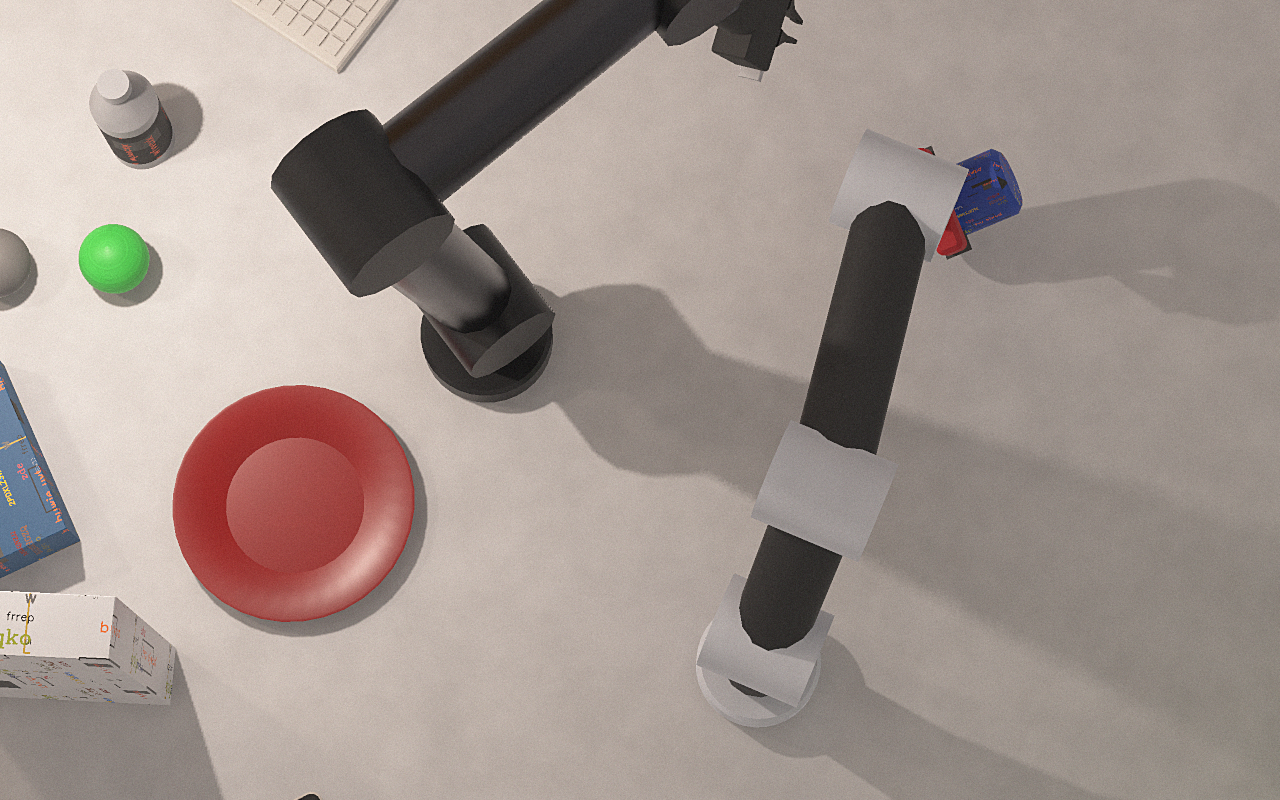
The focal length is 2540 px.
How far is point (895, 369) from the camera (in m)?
2.109
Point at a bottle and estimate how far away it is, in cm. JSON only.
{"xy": [131, 119], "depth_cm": 237.6}
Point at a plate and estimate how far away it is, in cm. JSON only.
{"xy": [293, 503], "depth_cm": 239.7}
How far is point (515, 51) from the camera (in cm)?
193.3
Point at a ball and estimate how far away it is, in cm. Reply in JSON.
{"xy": [113, 258], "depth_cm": 239.3}
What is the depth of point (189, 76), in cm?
250.7
